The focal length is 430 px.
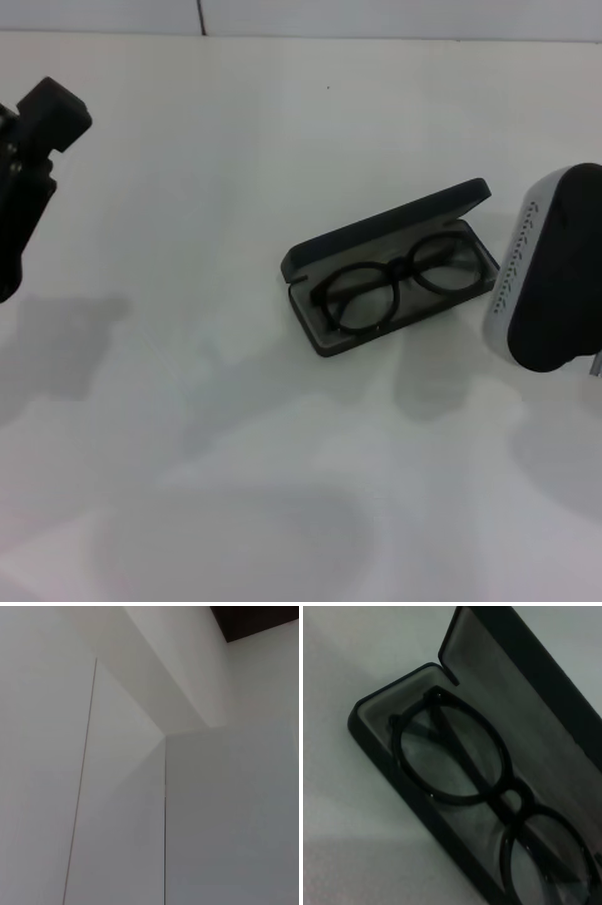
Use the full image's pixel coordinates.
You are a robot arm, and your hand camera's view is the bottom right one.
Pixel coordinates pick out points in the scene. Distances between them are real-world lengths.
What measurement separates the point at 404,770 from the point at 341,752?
32mm

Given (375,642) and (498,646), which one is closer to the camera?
(498,646)

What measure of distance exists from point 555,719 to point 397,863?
9.4cm

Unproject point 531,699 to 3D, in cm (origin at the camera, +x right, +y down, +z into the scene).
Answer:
(3.3, -2.4, 18.2)

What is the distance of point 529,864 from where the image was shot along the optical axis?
0.221 m

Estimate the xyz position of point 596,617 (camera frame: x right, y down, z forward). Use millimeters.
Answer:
(117, -112, 355)

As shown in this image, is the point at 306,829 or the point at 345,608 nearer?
the point at 306,829

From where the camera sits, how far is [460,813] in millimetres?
207

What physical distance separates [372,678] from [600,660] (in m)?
0.191

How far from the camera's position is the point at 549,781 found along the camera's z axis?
21.4 cm

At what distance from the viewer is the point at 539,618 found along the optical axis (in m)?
0.317

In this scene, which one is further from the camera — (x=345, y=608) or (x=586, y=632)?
(x=586, y=632)

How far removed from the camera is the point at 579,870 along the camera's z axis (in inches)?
8.90

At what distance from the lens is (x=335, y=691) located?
0.706 feet

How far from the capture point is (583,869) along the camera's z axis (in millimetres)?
226

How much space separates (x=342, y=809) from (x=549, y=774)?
0.325 feet

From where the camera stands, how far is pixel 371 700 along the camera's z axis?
0.204 metres

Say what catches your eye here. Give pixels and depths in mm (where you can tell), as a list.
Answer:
- glasses (507,803)
- case (554,728): 181 mm
